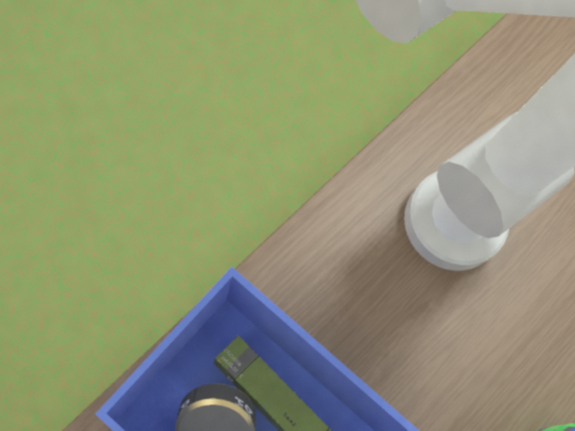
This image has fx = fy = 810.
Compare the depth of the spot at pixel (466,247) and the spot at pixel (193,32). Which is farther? the spot at pixel (193,32)
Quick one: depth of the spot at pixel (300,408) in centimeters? roughly 88.0 centimeters
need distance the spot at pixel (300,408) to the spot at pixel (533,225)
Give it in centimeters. roughly 38.8 centimeters
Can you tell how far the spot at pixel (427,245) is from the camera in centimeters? roughly 97.2 centimeters
